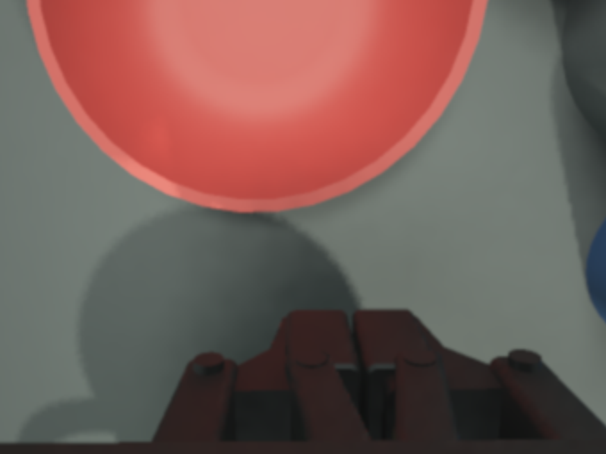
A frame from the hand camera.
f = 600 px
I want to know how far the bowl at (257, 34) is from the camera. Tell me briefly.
Estimated at 6.3 inches.
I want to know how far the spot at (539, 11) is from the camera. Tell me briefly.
Estimated at 6.3 inches.
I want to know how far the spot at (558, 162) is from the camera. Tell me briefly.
Estimated at 6.6 inches.
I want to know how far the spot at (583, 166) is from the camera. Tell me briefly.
Estimated at 6.6 inches.
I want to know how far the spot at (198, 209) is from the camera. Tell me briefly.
Estimated at 6.8 inches.
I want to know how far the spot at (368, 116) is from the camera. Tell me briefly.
Estimated at 6.1 inches.
